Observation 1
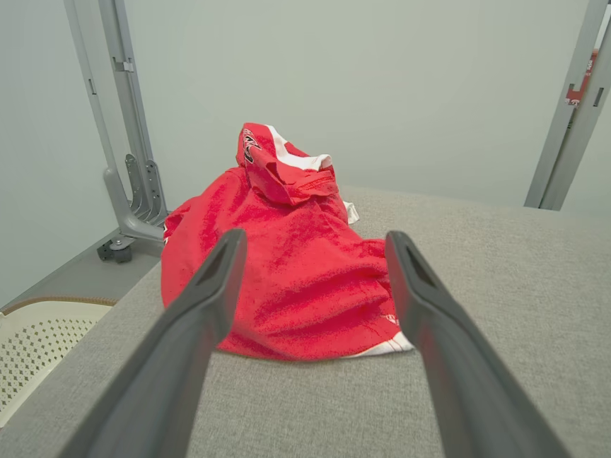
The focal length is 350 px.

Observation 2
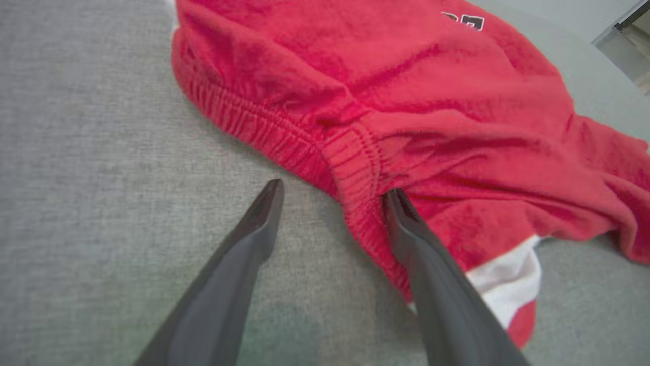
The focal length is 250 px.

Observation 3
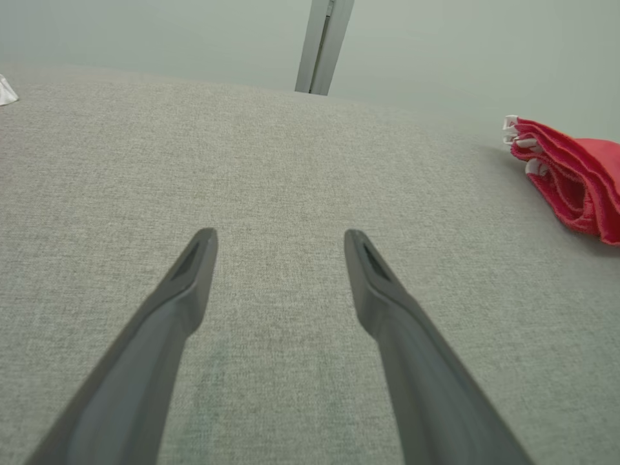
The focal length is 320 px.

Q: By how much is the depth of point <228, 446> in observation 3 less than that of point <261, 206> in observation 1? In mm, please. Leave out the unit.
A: 183
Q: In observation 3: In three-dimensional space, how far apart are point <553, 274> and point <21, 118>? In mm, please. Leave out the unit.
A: 410
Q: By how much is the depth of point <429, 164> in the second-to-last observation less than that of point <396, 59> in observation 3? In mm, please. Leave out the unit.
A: 560
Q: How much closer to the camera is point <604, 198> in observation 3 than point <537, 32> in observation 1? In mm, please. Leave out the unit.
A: 347
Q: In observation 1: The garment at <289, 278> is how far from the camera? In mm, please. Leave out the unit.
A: 259
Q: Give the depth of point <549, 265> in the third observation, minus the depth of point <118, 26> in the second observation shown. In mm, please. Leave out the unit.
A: 121
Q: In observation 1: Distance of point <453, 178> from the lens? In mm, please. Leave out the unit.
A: 773
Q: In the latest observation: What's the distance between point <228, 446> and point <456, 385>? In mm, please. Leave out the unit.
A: 98
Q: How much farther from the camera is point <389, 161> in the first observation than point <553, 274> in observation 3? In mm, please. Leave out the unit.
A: 565
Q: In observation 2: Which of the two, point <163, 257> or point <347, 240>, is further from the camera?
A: point <347, 240>
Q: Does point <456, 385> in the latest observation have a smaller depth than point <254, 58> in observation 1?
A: yes
